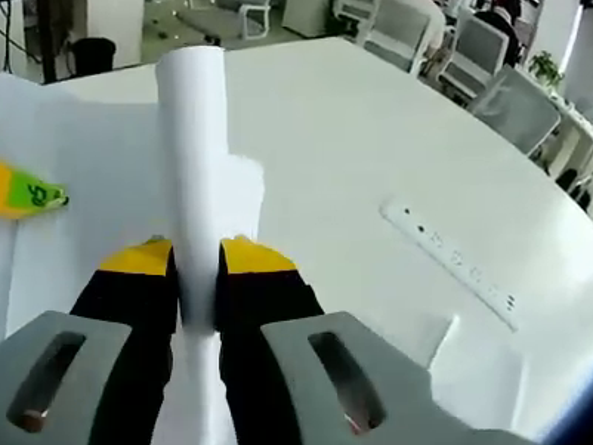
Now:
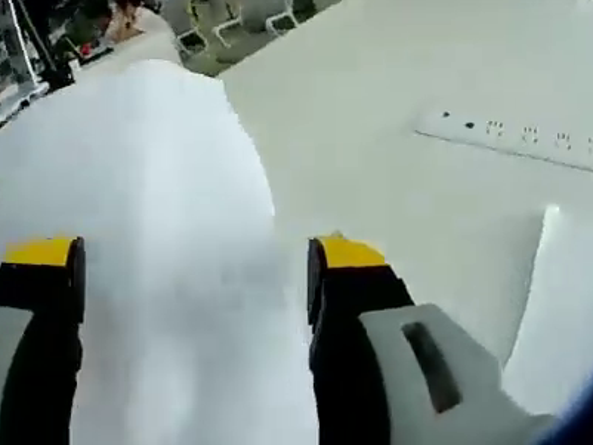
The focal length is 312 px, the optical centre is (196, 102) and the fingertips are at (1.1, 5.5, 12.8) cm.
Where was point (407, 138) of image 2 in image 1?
[371, 214]
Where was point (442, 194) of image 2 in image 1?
[391, 276]
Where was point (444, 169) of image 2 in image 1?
[395, 256]
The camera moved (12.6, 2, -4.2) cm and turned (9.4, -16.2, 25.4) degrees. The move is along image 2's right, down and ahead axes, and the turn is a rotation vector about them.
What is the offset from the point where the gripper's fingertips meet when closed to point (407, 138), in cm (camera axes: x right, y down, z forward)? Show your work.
Same point in image 1: (371, 214)
Lens distortion: too large to triangulate
Depth ≈ 25.8 cm
Right of the camera ≈ 21.1 cm
Down from the camera ≈ 3.6 cm
From the fingertips = (right, down, depth) - fingertips = (21.1, 3.6, 25.8) - (1.1, 5.5, 12.8) = (20.0, -1.9, 13.0) cm
If I closed now, would that point be between the fingertips? no
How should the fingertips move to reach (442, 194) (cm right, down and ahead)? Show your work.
Same point in image 1: (391, 276)
Lens distortion: too large to triangulate
Depth ≈ 18.1 cm
Right of the camera ≈ 19.5 cm
Down from the camera ≈ 7.3 cm
From the fingertips = (right, down, depth) - fingertips = (19.5, 7.3, 18.1) - (1.1, 5.5, 12.8) = (18.4, 1.8, 5.3) cm
If I closed now, would that point be between the fingertips? no
